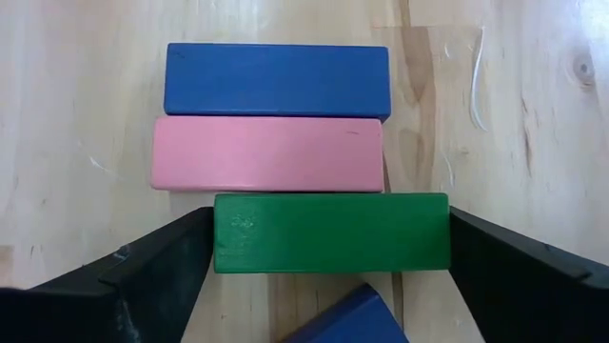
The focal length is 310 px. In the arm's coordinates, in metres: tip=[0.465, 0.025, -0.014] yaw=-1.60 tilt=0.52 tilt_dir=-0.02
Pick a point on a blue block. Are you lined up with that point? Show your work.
Blue block: at (226, 79)
Where the gripper would land: (332, 222)
Offset right in the image ≈ -0.034 m
Offset up in the image ≈ 0.044 m
Image right, in the arm's axes = (cos(yaw), sin(yaw)) = (cos(-1.60), sin(-1.60)) = (-0.029, -1.000)
Image up, in the arm's axes = (-sin(yaw), cos(yaw)) = (1.000, -0.029)
Move = offset right × image right + offset up × image up = -0.034 × (-0.029, -1.000) + 0.044 × (1.000, -0.029) = (0.045, 0.033) m
Target = tip + move = (0.465, 0.025) + (0.045, 0.033) = (0.510, 0.058) m
Distance to move = √(0.045² + 0.033²) = 0.056 m
Lined up (within 0.02 m)? 0.056 ≥ 0.02, so no
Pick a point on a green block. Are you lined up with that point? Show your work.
Green block: at (284, 232)
Where the gripper would land: (332, 222)
Offset right in the image ≈ -0.016 m
Offset up in the image ≈ -0.002 m
Image right, in the arm's axes = (cos(yaw), sin(yaw)) = (cos(-1.60), sin(-1.60)) = (-0.029, -1.000)
Image up, in the arm's axes = (-sin(yaw), cos(yaw)) = (1.000, -0.029)
Move = offset right × image right + offset up × image up = -0.016 × (-0.029, -1.000) + (-0.002) × (1.000, -0.029) = (-0.002, 0.016) m
Target = tip + move = (0.465, 0.025) + (-0.002, 0.016) = (0.463, 0.041) m
Distance to move = √((-0.002)² + 0.016²) = 0.016 m
Lined up (within 0.02 m)? 0.016 < 0.02, so yes
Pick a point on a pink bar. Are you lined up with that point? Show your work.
Pink bar: at (265, 153)
Where the gripper would land: (332, 222)
Offset right in the image ≈ -0.022 m
Offset up in the image ≈ 0.020 m
Image right, in the arm's axes = (cos(yaw), sin(yaw)) = (cos(-1.60), sin(-1.60)) = (-0.029, -1.000)
Image up, in the arm's axes = (-sin(yaw), cos(yaw)) = (1.000, -0.029)
Move = offset right × image right + offset up × image up = -0.022 × (-0.029, -1.000) + 0.020 × (1.000, -0.029) = (0.021, 0.021) m
Target = tip + move = (0.465, 0.025) + (0.021, 0.021) = (0.486, 0.046) m
Distance to move = √(0.021² + 0.021²) = 0.030 m
Lined up (within 0.02 m)? 0.030 ≥ 0.02, so no
